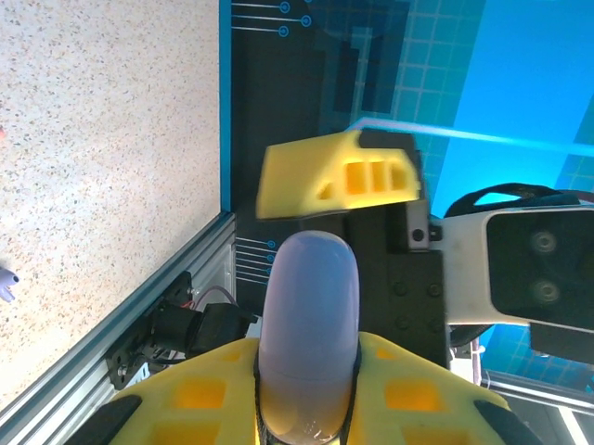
<question>depth of the case at column 307, row 324
(A) 9 inches
(B) 5 inches
(C) 2 inches
(D) 3 inches</question>
<answer>D</answer>
<question>How far apart are pixel column 340, row 219 and the case at column 307, row 324 in real space, point to point?
(A) 4 inches
(B) 2 inches
(C) 8 inches</question>
<answer>A</answer>
<question>Find the distance between pixel column 323, row 310 and the camera.
(A) 4 inches
(B) 5 inches
(C) 3 inches
(D) 8 inches</question>
<answer>C</answer>
<question>What is the distance between pixel column 263, row 385 and pixel column 402, row 43, measured point to point?
(A) 12 inches
(B) 6 inches
(C) 53 inches
(D) 25 inches</question>
<answer>D</answer>
